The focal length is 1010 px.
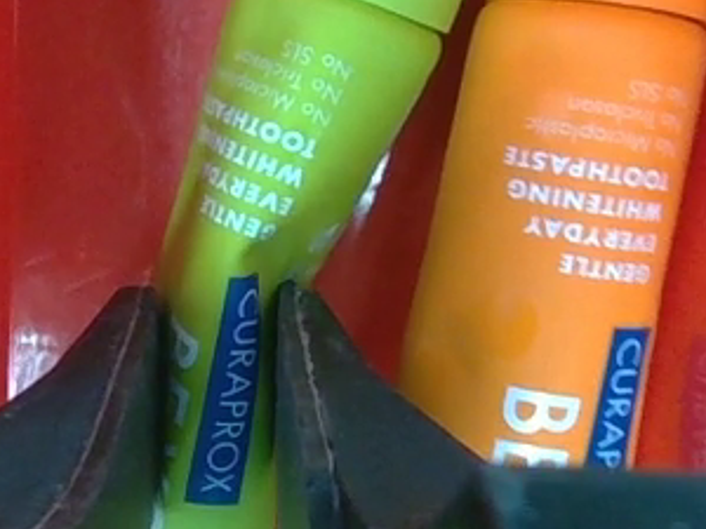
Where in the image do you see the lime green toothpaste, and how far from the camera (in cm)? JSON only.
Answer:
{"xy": [295, 78], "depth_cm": 12.2}

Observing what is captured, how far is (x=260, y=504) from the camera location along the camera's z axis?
0.13m

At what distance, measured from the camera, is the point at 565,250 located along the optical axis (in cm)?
12.2

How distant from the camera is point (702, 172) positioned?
14.5 centimetres

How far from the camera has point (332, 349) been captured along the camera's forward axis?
0.12 m

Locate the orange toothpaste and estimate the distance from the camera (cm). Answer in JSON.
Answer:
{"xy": [577, 149], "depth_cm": 12.1}

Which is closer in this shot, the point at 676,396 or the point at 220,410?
the point at 220,410

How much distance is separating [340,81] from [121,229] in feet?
0.16

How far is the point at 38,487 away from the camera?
0.248 ft

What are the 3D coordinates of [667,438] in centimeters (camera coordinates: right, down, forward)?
(4.4, 2.4, 15.4)

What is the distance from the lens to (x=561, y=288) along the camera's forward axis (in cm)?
12.2

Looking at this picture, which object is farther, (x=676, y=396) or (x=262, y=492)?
(x=676, y=396)

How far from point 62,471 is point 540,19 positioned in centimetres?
7.6

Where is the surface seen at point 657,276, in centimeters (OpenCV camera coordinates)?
(3.6, 0.1, 12.7)

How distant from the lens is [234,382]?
0.412ft

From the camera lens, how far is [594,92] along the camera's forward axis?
12.0cm

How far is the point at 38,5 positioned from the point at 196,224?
0.04 metres

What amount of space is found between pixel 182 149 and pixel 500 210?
5.1cm

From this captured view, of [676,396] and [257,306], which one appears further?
[676,396]
